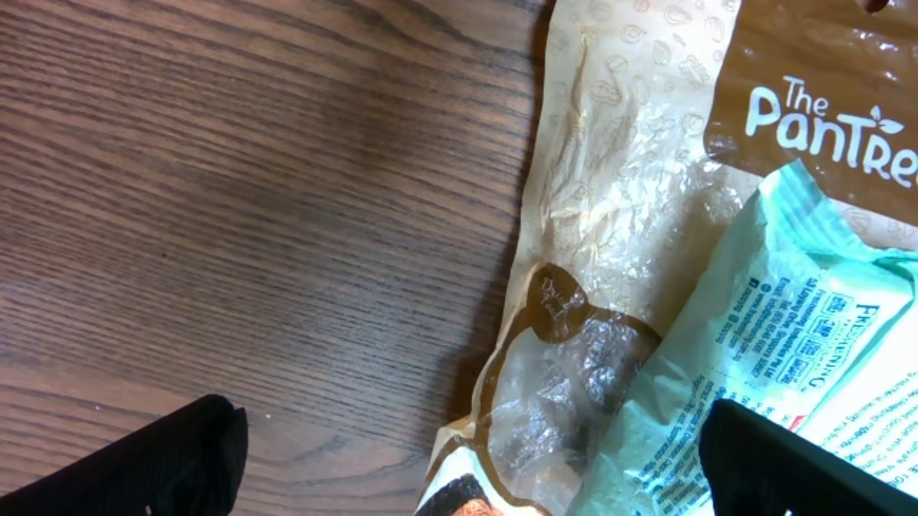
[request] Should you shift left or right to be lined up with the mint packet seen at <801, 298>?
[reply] right
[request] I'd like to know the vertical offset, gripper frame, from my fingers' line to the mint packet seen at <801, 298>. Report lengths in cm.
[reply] up 2.7
